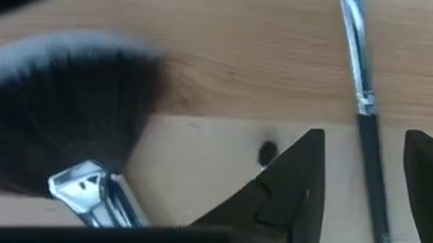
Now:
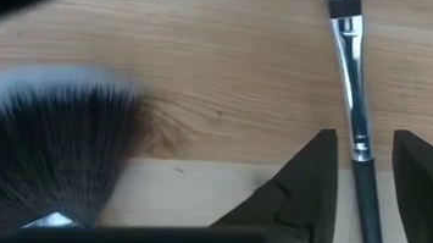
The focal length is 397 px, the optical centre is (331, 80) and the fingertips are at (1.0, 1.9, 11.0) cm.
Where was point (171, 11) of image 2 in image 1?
out of view
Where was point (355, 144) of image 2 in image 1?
[360, 99]
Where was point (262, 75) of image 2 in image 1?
[272, 38]
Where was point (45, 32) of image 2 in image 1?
[75, 1]
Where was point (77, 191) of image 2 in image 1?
[106, 142]
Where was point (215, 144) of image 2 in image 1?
[226, 103]
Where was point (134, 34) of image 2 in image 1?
[154, 2]
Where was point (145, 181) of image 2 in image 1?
[165, 135]
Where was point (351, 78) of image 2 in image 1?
[355, 43]
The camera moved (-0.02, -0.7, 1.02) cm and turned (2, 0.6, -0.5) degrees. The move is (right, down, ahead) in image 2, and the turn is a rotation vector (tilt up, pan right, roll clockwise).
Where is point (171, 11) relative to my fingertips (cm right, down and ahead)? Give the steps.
In image 1: out of view, so can't triangulate
Estimated depth ≈ 10.1 cm
Right of the camera = (x - centre x) * depth / focal length = (171 - 331) * 10.1 / 397 = -4.1 cm
Down from the camera = (y - centre y) * depth / focal length = (11 - 80) * 10.1 / 397 = -1.8 cm
Offset = (right, down, depth) - fingertips = (-4.1, -1.8, 10.1) - (1.0, 1.9, 11.0) = (-5.1, -3.7, -0.9) cm
Is that point where the fingertips would close? no
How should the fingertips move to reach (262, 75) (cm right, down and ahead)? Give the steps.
In image 1: (272, 38)
Lens distortion: small
Without the rotation = (272, 38) rotated by (-2, -0.6, 0.5) degrees = (268, 51)
Disparity in y = 51 - 75 = -24 px
Pixels from centre = 51 - 80 = -29 px
Depth = (focal length * move down - pixels from centre * move ahead) / disparity = (397 * (-0.7) - (-29) * 1.02) / (-24) = (-277.9 - (-29.58)) / (-24) = -248.32 / (-24) = 10.3 cm
Right of the camera = (x - centre x) * depth / focal length = (262 - 331) * 10.3 / 397 = -1.8 cm
Down from the camera = (y - centre y) * depth / focal length = (75 - 80) * 10.3 / 397 = -0.1 cm
Offset = (right, down, depth) - fingertips = (-1.8, -0.1, 10.3) - (1.0, 1.9, 11.0) = (-2.8, -2.0, -0.7) cm
Is that point where the fingertips would close? no
